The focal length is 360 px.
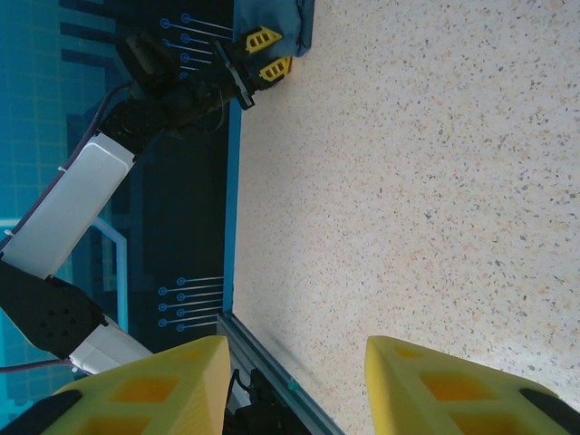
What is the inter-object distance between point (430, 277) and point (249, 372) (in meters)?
0.461

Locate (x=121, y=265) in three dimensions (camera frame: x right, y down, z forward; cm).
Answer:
(-34.1, 9.0, 71.0)

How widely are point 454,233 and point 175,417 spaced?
284 millimetres

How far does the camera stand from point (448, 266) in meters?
0.300

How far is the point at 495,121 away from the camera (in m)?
0.262

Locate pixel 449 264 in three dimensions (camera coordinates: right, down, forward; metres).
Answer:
(0.133, 0.036, 0.299)

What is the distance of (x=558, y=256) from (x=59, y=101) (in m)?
0.738

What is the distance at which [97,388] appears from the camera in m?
0.064

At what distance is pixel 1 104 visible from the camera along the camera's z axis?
58.5 cm

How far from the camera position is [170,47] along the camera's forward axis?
2.238ft

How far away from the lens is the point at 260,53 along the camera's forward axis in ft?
1.635

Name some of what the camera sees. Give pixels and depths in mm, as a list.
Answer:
- t-shirt (272, 14): 510 mm

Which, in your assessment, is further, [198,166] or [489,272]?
[198,166]

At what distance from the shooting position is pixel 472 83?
0.276 m

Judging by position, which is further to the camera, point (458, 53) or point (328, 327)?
point (328, 327)

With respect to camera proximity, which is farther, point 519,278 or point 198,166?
point 198,166

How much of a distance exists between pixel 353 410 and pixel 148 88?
0.474m

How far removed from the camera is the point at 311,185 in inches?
18.87
